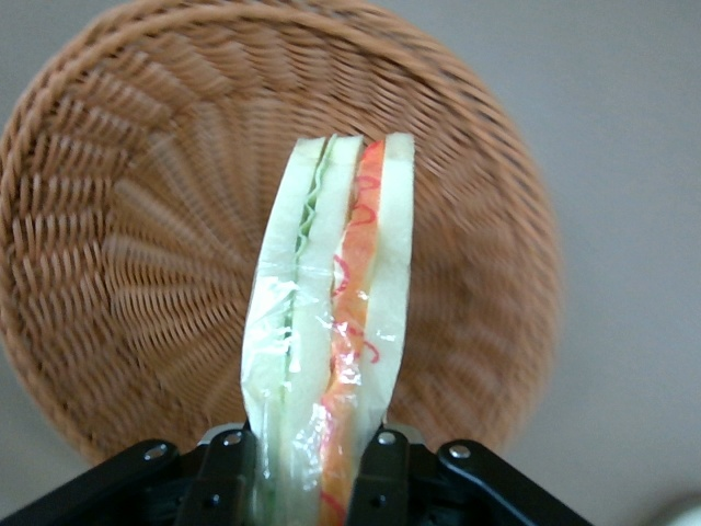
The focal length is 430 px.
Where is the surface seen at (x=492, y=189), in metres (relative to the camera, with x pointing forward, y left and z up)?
(0.200, -0.066, 0.038)

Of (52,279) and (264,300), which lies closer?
(264,300)

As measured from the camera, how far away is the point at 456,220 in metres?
0.234

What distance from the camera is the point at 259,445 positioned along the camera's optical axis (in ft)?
0.398

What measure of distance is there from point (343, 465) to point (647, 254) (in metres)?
0.232

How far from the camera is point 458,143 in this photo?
0.202 metres

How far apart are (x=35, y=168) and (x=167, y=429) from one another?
0.550 feet

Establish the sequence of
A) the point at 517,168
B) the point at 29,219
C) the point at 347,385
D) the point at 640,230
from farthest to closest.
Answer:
the point at 640,230 → the point at 29,219 → the point at 517,168 → the point at 347,385

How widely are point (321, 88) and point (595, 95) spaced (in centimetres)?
15.0

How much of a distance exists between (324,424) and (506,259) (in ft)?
0.447

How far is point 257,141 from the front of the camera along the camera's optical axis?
0.782 feet

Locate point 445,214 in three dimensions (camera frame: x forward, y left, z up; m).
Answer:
(0.237, -0.051, 0.030)

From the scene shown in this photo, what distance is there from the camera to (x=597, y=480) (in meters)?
0.289

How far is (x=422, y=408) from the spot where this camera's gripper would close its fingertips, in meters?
0.112

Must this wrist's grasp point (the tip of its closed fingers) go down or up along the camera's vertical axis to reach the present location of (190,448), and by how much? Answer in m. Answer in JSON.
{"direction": "down", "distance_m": 0.062}

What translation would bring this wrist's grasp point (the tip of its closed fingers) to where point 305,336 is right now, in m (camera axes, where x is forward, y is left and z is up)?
(-0.041, 0.002, 0.033)

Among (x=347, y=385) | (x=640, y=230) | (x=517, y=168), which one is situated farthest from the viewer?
(x=640, y=230)

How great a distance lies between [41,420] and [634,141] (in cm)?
43.0

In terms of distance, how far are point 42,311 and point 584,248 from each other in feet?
1.035

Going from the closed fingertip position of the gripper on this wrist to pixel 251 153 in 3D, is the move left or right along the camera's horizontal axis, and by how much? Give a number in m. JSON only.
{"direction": "left", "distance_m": 0.046}

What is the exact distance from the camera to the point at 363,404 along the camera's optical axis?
11.8cm

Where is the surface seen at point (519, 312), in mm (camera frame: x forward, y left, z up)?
(210, -82, -22)

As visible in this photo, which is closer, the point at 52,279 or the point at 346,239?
the point at 346,239

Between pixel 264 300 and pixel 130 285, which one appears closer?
pixel 264 300

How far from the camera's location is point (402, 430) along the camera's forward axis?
0.128m

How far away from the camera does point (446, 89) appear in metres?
0.184

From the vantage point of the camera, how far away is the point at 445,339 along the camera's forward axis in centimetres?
25.5
